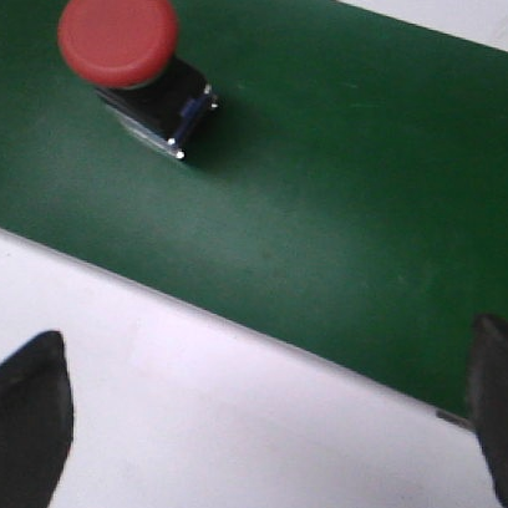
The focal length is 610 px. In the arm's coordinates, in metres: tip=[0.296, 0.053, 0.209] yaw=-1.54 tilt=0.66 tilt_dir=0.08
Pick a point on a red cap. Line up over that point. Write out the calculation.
Red cap: pixel (118, 24)
Spot straight below the gripper: (292, 386)
Error right in the image ≈ -0.048 m
Error up in the image ≈ 0.106 m
Image right, in the arm's axes = (cos(yaw), sin(yaw)) = (cos(-1.54), sin(-1.54)) = (0.031, -1.000)
Image up, in the arm's axes = (-sin(yaw), cos(yaw)) = (1.000, 0.031)
Move = error right × image right + error up × image up = -0.048 × (0.031, -1.000) + 0.106 × (1.000, 0.031) = (0.105, 0.051) m
Target = tip + move = (0.296, 0.053) + (0.105, 0.051) = (0.401, 0.104) m
Length of the move = √(0.105² + 0.051²) = 0.117 m
Lined up already (within 0.02 m)? 0.117 ≥ 0.02, so no
